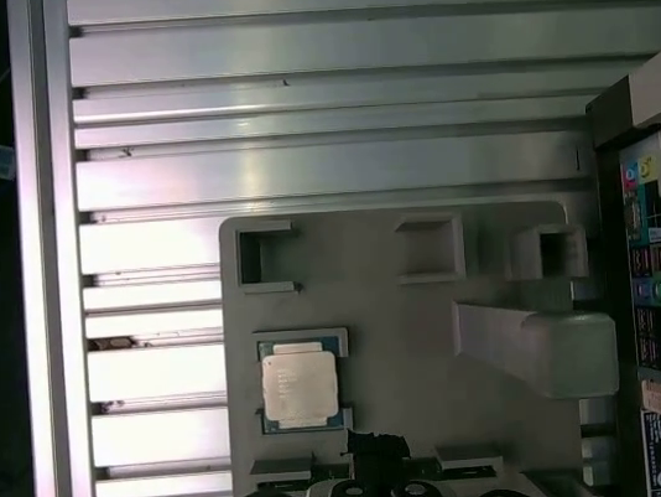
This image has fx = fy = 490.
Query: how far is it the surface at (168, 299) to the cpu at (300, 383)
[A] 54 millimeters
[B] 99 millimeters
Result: B
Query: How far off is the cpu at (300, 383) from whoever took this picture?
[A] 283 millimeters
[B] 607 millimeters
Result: A
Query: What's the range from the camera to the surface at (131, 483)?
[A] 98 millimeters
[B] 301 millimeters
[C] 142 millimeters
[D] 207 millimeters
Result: B
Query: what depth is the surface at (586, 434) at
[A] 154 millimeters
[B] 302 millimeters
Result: B
